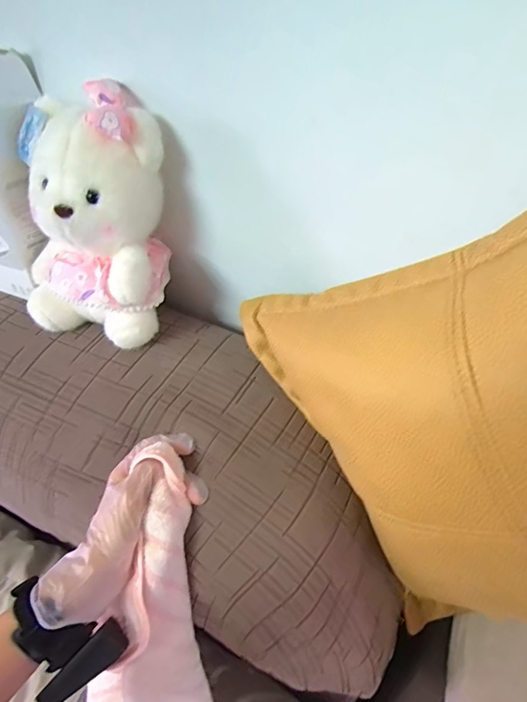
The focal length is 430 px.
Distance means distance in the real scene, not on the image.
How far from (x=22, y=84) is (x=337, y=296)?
436mm

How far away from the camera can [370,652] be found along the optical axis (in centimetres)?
39.6

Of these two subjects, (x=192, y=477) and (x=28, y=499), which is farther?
(x=28, y=499)

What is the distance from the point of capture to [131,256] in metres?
0.420

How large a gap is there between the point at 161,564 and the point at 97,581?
0.167 feet

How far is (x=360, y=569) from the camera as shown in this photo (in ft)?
1.338

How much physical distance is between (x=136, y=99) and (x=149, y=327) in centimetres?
21.4

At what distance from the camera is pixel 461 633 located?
0.441 metres

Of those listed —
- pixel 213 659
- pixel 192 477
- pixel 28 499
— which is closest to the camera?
pixel 192 477

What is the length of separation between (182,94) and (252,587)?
1.624 ft

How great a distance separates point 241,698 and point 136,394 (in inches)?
16.76

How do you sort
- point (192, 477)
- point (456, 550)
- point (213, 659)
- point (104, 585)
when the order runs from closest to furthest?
point (456, 550), point (104, 585), point (192, 477), point (213, 659)

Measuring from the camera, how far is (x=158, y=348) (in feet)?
1.525

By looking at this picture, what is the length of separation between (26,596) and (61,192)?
0.335m

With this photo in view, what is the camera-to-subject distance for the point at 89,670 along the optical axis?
1.131ft

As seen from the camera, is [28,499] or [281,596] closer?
[281,596]

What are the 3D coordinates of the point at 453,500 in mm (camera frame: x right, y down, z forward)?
(129, 101, 290)

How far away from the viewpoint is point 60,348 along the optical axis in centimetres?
45.7

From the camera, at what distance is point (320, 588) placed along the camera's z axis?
0.377m

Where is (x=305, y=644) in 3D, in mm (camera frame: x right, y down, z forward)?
(36, 252, 367)

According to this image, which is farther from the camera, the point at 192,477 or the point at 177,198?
the point at 177,198

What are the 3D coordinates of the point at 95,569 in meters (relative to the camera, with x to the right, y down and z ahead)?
(-0.136, 0.177, 0.347)

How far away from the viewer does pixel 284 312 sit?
406 millimetres
